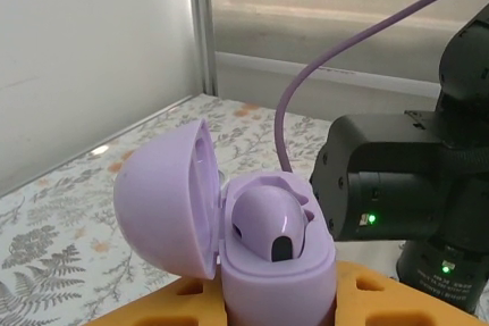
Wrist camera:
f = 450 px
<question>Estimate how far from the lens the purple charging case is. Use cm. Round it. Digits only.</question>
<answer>7</answer>
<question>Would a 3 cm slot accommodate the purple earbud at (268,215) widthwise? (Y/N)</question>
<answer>Y</answer>
